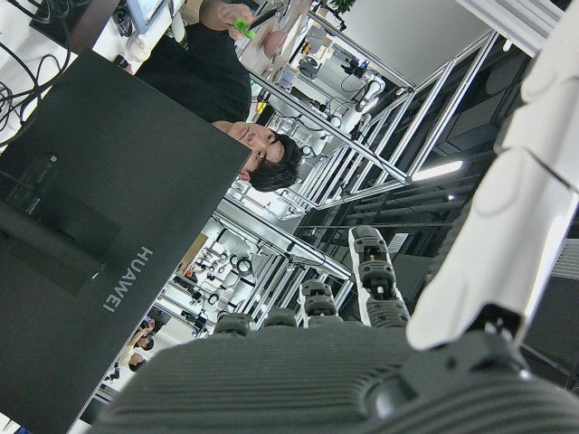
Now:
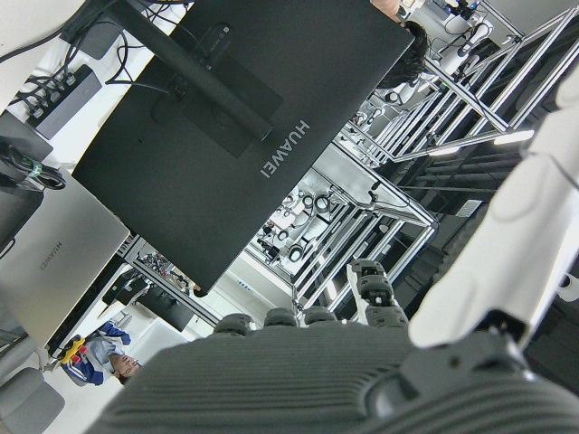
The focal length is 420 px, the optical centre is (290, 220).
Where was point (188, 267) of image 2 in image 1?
[31, 423]
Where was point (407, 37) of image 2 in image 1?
[245, 152]
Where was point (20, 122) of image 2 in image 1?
out of view
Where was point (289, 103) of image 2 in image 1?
[128, 230]
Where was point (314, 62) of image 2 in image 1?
[151, 185]
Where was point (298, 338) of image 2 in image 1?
on the gripper
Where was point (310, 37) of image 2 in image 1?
[145, 159]
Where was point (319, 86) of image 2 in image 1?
[159, 208]
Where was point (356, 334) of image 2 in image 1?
on the gripper
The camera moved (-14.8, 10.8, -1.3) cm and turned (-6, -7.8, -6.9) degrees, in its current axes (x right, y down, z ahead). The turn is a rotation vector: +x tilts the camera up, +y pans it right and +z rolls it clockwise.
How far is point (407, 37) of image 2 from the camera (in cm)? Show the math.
Same point in image 1: (245, 152)
Lens distortion: small
Without the rotation = (245, 152) rotated by (6, 7.8, 6.9) degrees = (313, 105)
Parallax in x = 313 - 407 = -94 px
Pixels from centre = 313 - 290 = 23 px
Depth = (focal length * move right - pixels from centre * move ahead) / parallax = (420 * (-14.8) - 23 * (-1.3)) / (-94) = (-6216 - (-29.9)) / (-94) = -6186.1 / (-94) = 65.8 cm
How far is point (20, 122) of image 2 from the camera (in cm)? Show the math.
Same point in image 1: out of view, so can't triangulate
Depth ≈ 59.3 cm
